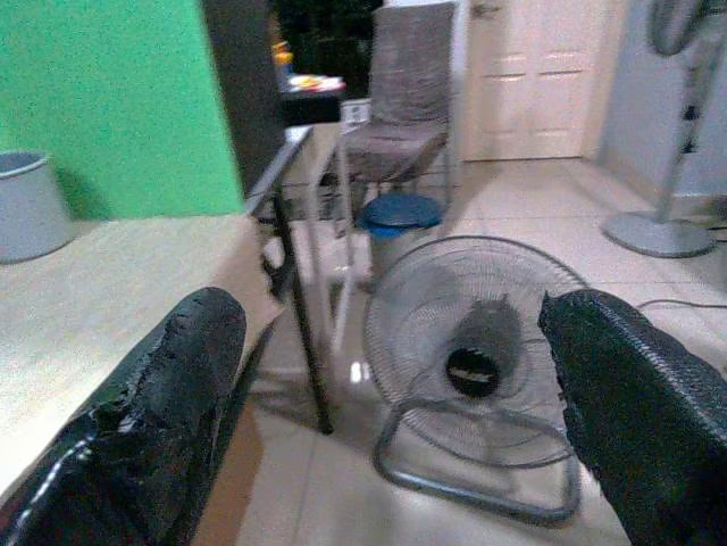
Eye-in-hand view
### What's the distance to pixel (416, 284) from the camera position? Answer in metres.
0.803 m.

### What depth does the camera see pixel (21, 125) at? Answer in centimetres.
45.5 cm.

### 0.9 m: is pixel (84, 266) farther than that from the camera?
No.

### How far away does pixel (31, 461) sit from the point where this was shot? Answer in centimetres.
22.8 cm.

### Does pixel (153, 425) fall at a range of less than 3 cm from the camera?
No.

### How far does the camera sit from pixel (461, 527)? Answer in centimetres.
83.4 cm.

